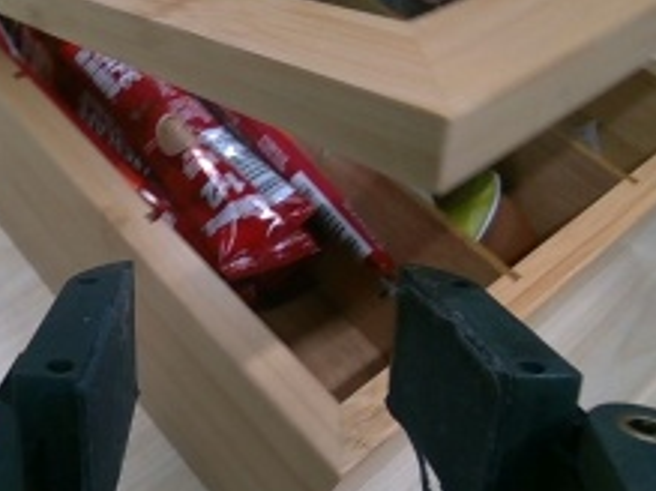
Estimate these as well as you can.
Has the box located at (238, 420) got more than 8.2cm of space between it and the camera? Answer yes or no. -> yes
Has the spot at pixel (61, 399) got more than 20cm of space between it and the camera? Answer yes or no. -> no
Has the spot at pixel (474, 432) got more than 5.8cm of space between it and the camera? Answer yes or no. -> yes
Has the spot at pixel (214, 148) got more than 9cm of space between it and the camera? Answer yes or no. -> yes
